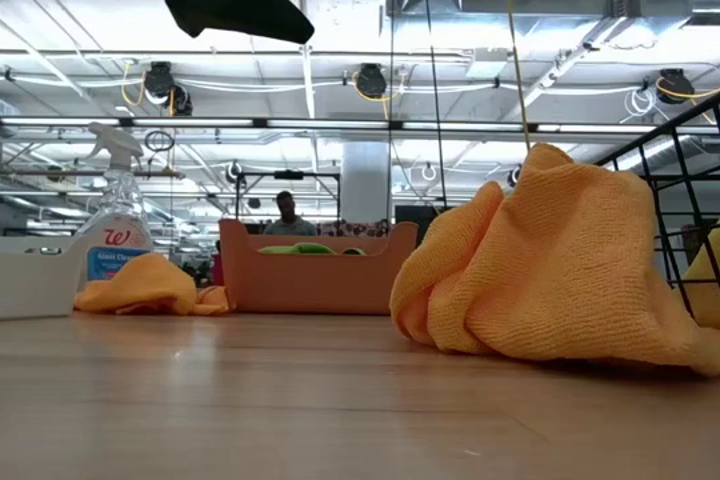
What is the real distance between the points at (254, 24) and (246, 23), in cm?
0.5
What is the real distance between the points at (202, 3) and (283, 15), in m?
0.05
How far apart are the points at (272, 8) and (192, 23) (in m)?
0.07
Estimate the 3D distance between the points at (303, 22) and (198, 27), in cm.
8.6
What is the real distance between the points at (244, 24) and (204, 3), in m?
0.03
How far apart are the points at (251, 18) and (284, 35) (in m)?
0.02
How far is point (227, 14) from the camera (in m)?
0.25
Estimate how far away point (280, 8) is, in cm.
24.9
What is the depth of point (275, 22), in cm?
24.8
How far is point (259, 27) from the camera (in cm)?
25.1
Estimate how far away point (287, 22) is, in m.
0.25
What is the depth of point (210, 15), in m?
0.26
